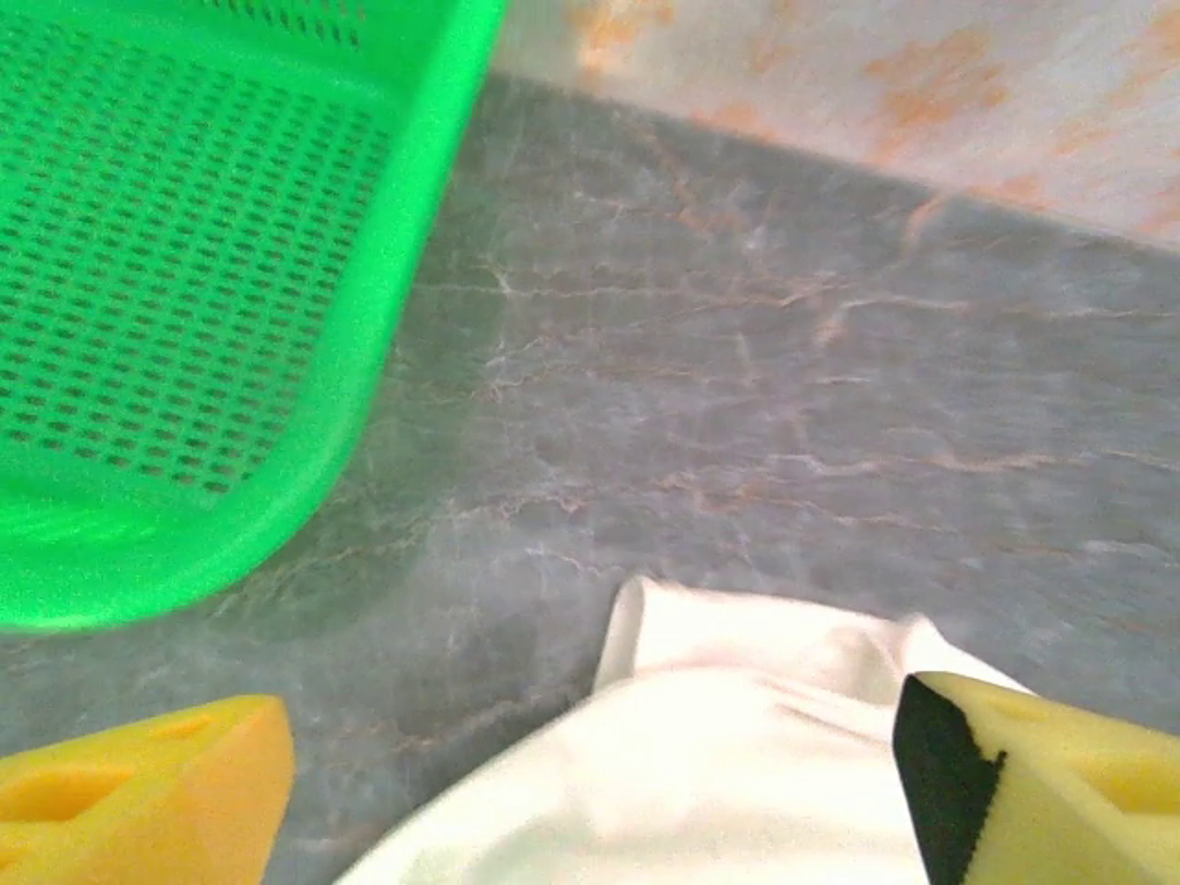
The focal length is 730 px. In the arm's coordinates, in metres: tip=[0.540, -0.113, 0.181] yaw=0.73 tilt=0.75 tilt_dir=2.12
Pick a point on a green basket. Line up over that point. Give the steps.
Green basket: pixel (224, 166)
Spot straight below the gripper: (517, 679)
Offset right in the picture ~ -0.121 m
Offset up in the picture ~ 0.194 m
Picture right, in the arm's axes = (cos(yaw), sin(yaw)) = (cos(0.73), sin(0.73)) = (0.745, 0.667)
Picture up, in the arm's axes = (-sin(yaw), cos(yaw)) = (-0.667, 0.745)
Move = offset right * picture right + offset up * picture up = -0.121 * (0.745, 0.667) + 0.194 * (-0.667, 0.745) = (-0.220, 0.064) m
Goal = tip + move = (0.540, -0.113) + (-0.220, 0.064) = (0.320, -0.049) m
Length of the move = sqrt((-0.220)**2 + 0.064**2) = 0.229 m
Already lined up (within 0.02 m)? 0.229 >= 0.02, so no
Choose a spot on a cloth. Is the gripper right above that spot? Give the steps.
Cloth: pixel (723, 756)
Spot straight below the gripper: (517, 679)
Offset right in the picture ~ 0.069 m
Offset up in the picture ~ -0.026 m
Picture right, in the arm's axes = (cos(yaw), sin(yaw)) = (cos(0.73), sin(0.73)) = (0.745, 0.667)
Picture up, in the arm's axes = (-sin(yaw), cos(yaw)) = (-0.667, 0.745)
Move = offset right * picture right + offset up * picture up = 0.069 * (0.745, 0.667) + (-0.026) * (-0.667, 0.745) = (0.069, 0.027) m
Goal = tip + move = (0.540, -0.113) + (0.069, 0.027) = (0.609, -0.086) m
Length of the move = sqrt(0.069**2 + 0.027**2) = 0.074 m
Lined up (within 0.02 m)? 0.074 >= 0.02, so no
